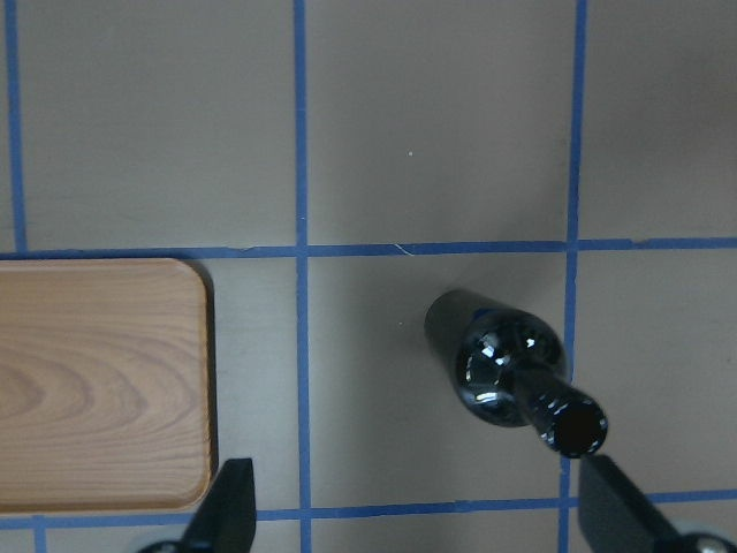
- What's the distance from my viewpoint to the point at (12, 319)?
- About 471 millimeters.
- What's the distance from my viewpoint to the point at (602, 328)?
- About 493 millimeters.
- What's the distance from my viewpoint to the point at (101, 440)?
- About 482 millimeters.
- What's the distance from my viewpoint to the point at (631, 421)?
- About 501 millimeters.
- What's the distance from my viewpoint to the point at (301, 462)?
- About 493 millimeters.
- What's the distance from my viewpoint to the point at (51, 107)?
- About 458 millimeters.
